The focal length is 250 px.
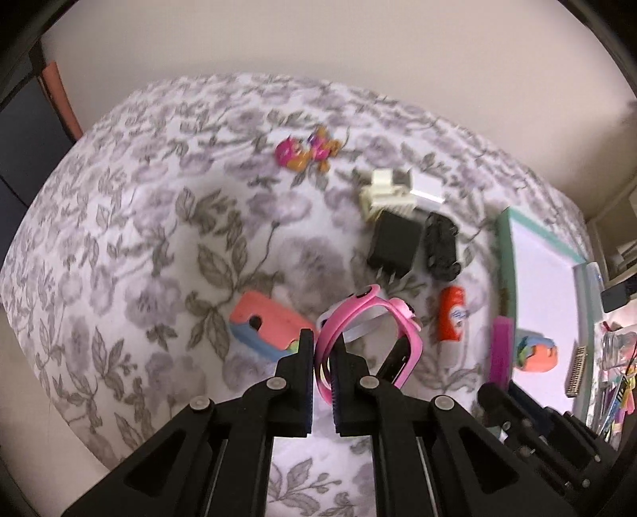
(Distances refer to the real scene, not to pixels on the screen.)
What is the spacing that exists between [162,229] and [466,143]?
0.479 meters

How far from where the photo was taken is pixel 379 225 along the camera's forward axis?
214mm

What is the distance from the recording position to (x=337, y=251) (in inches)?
9.04

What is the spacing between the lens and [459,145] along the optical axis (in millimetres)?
320

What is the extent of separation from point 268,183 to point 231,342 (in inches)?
6.80

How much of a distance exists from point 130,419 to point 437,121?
1.990 ft

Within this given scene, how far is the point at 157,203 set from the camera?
0.241 metres

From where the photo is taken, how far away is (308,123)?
30.7cm

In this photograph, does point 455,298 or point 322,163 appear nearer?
point 455,298

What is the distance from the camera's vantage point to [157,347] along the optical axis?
0.596ft

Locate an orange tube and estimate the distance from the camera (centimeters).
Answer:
[452, 314], 19.2 centimeters

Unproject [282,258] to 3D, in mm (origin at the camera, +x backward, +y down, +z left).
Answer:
(-223, -14, 32)

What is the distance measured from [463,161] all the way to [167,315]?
437 millimetres

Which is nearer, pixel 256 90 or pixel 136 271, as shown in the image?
pixel 136 271

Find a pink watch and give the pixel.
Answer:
(392, 318)

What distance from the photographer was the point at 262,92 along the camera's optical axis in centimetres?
34.8

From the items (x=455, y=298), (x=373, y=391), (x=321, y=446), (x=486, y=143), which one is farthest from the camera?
(x=486, y=143)

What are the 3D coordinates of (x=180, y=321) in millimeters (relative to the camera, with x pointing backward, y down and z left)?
(-193, 43, 124)

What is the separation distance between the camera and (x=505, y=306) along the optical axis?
0.206m
